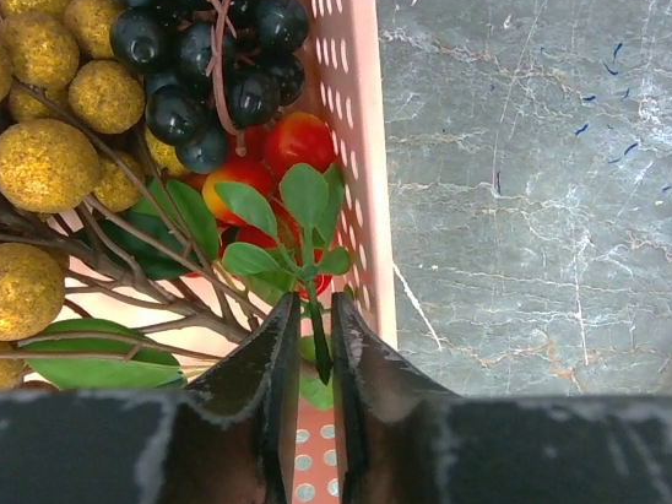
[request] What's the distance from my viewpoint to the surface at 638,324 in centimetres? Number only.
[reply] 26.8
[request] is the surface at 81,102 further away than 20cm from cam
Return a boolean.
[reply] False
[request] In this image, is the surface at 185,195 over 32cm away from the camera? Return a boolean.
[reply] False
[request] Estimate the true distance between the surface at 597,180 and the surface at 484,370. In centimetres, please. Number only.
[reply] 11.5
[request] Is the surface at 397,198 out past 10cm from the camera? Return a boolean.
[reply] True
[request] From this vantage point, how far off is the surface at 484,370 in centimetres? Number only.
[reply] 26.8
[request] what depth is the surface at 112,259 at
In centimetres, please. Number only.
[reply] 16.5
[request] So is the surface at 597,180 further from the camera than 30cm, would you say? Return a boolean.
[reply] False
